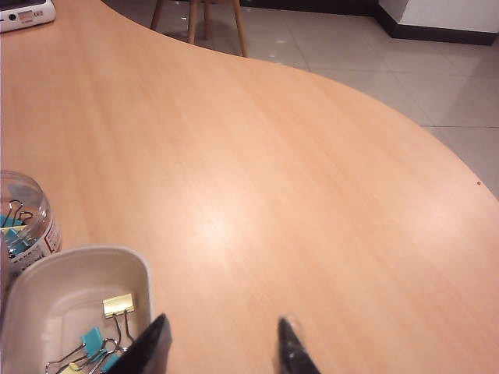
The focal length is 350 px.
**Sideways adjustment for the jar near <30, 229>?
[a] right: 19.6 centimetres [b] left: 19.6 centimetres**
b

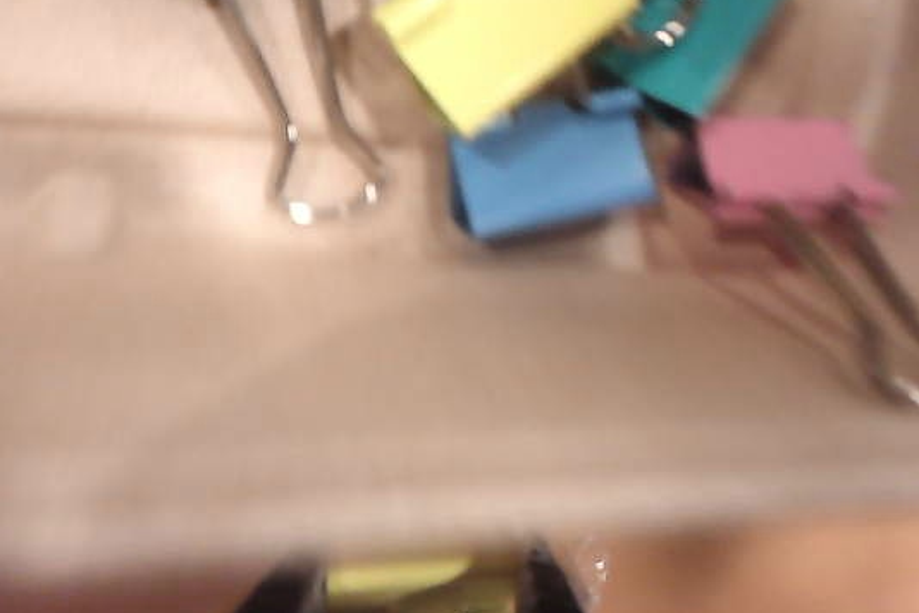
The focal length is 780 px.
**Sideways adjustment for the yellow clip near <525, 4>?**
Right: 1.2 centimetres

